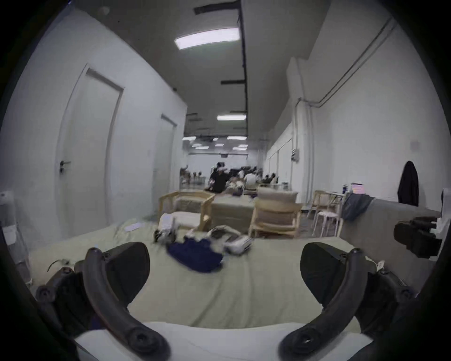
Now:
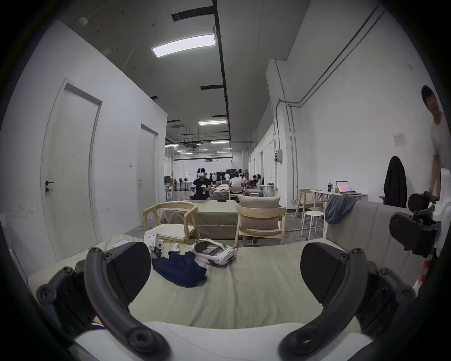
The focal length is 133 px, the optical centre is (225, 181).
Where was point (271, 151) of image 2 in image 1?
[288, 150]
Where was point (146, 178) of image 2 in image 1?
[162, 168]
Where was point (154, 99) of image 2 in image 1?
[175, 90]
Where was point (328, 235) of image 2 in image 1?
[343, 232]
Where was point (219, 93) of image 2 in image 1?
[239, 89]
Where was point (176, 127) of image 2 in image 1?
[193, 120]
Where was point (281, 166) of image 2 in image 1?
[297, 165]
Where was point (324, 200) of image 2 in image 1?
[337, 203]
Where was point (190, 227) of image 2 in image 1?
[205, 216]
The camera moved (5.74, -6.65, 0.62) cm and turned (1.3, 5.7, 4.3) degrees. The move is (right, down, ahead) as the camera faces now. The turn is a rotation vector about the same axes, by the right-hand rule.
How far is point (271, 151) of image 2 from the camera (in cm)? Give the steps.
Match in image 1: (288, 150)
Lens distortion: too large to triangulate
Depth ~ 484.0 cm
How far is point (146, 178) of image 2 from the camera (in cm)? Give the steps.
Match in image 1: (162, 168)
Lens distortion: too large to triangulate
Depth ~ 281.1 cm
